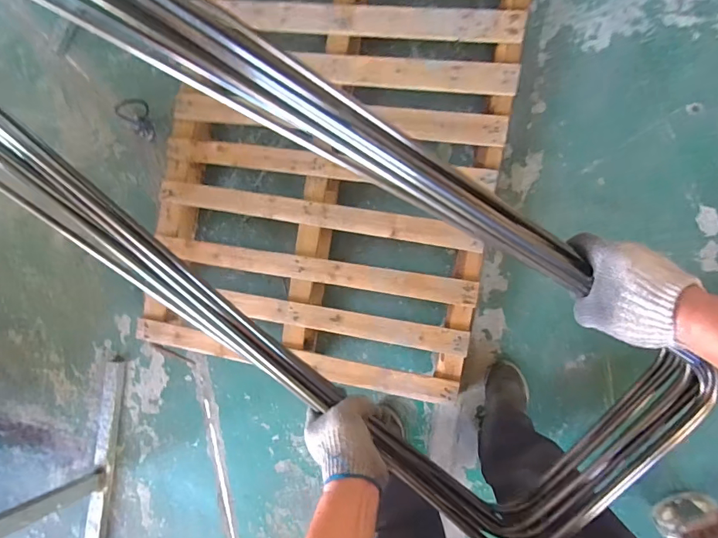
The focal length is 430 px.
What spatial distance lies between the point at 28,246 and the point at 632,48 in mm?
2042

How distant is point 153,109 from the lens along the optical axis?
1.439 metres

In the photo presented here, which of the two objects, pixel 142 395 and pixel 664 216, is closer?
pixel 664 216

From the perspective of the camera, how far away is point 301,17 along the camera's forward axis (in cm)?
125.2

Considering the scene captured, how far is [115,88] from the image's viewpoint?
1.416 m

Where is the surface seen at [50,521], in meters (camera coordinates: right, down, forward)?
(-1.056, 0.867, 1.416)

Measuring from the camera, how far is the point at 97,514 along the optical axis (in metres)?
1.356

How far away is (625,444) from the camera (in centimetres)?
50.8

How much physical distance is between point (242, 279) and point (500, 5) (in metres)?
1.080

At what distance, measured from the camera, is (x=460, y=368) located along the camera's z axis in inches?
44.63

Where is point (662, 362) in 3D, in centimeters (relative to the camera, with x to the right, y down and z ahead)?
(34.8, 10.9, 50.2)

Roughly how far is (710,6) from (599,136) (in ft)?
1.314

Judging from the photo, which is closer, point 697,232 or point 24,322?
point 697,232

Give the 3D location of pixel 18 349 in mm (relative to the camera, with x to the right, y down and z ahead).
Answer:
(-1196, 287, 1475)

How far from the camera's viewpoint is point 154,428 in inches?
54.45

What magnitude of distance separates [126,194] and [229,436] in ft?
2.976

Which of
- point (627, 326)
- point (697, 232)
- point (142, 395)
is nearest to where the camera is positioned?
point (627, 326)

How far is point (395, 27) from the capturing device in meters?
1.265

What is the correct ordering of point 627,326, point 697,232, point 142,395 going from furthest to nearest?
point 142,395
point 697,232
point 627,326

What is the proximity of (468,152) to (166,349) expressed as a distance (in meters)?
1.112

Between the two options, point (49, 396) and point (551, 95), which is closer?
point (551, 95)

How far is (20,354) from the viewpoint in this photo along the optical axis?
4.822ft

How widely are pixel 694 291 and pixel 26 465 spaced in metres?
1.923
